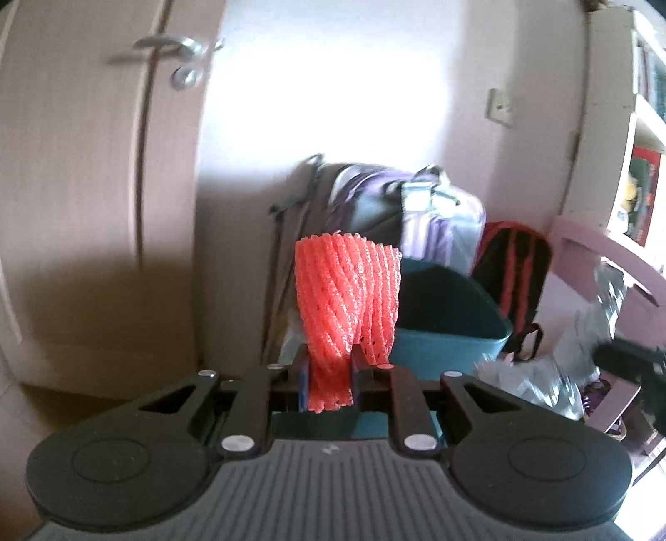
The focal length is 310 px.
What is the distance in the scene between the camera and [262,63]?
567mm

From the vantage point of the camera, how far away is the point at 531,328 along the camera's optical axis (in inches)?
28.67

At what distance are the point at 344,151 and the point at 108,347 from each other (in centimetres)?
81.2

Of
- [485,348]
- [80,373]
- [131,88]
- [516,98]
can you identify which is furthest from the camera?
[80,373]

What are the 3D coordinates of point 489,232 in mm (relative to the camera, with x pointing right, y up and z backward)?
(384, 107, -677)

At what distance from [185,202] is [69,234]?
0.320m

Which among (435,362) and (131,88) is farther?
(131,88)

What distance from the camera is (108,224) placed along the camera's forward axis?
56.9 centimetres

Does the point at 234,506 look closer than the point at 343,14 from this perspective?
Yes

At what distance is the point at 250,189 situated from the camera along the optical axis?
695mm

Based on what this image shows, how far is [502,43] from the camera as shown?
1.737 ft

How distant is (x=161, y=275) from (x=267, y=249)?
26.9 cm

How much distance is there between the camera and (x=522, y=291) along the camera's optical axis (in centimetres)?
69.9

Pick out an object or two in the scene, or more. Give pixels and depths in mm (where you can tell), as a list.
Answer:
- red foam net sleeve (348, 294)
- pink chair (639, 316)
- teal bin (450, 323): 472 mm

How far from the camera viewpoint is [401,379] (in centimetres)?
9.0

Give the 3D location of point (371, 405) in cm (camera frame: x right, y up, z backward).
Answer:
(1.3, -4.1, -9.3)

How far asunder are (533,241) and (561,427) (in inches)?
31.66

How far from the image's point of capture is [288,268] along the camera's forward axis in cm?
71.2
